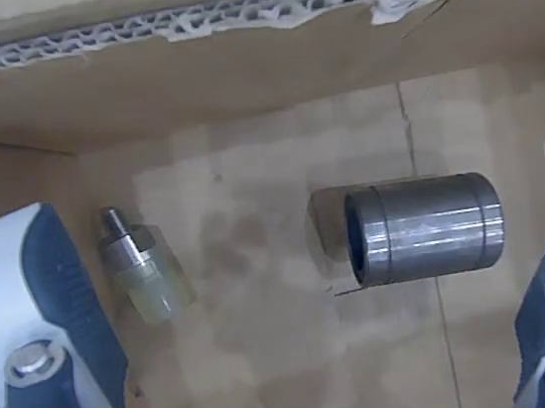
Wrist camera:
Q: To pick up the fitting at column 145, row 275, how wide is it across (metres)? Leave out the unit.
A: 0.028
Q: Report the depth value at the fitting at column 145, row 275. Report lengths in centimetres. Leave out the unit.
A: 21.3
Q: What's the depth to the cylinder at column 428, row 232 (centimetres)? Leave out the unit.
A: 21.6
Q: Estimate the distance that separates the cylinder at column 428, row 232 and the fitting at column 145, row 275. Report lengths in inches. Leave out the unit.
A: 5.1
